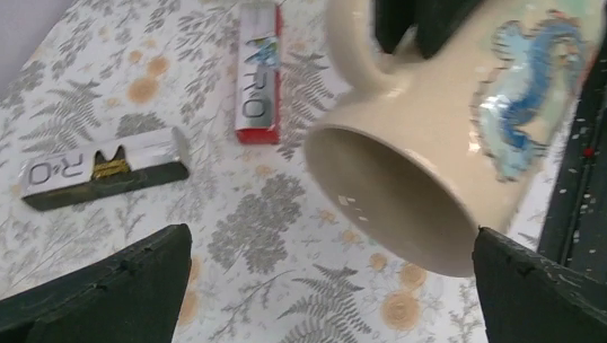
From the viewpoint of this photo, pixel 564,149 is 56 cm away.
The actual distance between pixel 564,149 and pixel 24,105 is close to 69 cm.
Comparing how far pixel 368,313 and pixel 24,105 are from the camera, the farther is pixel 24,105.
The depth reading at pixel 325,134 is 20 cm.
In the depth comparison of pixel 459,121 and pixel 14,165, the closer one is pixel 459,121.
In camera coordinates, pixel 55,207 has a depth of 59 cm.
